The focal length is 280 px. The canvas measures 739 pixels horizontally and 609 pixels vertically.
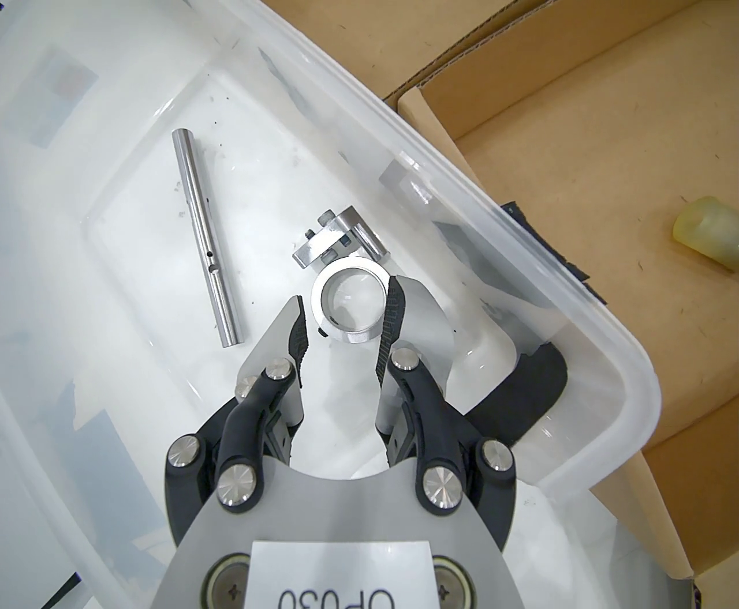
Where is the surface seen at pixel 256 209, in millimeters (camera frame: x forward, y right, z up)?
(183, -61, 61)

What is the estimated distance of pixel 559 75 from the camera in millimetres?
139

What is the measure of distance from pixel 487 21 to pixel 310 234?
0.127 metres

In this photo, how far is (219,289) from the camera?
0.594 ft

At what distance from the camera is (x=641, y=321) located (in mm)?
133

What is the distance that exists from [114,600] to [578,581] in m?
0.384

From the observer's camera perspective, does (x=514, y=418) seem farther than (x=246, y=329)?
No

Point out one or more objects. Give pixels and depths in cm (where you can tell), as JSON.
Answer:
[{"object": "slim polished steel rod", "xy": [206, 236], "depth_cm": 18.6}, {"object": "bright metal collar", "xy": [349, 333]}, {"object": "clear plastic bin", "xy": [508, 245]}, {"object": "small squared clamp block", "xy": [337, 236], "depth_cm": 15.8}]

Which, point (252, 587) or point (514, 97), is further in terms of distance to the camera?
point (514, 97)

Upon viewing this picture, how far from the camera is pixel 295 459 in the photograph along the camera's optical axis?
181mm

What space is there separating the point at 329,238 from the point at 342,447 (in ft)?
0.417

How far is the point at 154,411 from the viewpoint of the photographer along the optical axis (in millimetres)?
208

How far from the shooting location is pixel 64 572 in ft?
0.758

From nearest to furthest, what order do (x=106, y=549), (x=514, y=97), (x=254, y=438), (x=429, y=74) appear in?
(x=254, y=438) → (x=429, y=74) → (x=514, y=97) → (x=106, y=549)

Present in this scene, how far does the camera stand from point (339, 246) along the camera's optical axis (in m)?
0.165

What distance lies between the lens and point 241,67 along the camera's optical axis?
0.175 meters

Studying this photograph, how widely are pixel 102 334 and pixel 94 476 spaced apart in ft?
0.409

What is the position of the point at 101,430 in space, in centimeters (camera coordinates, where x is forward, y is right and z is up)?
(22.4, -19.9, -10.4)
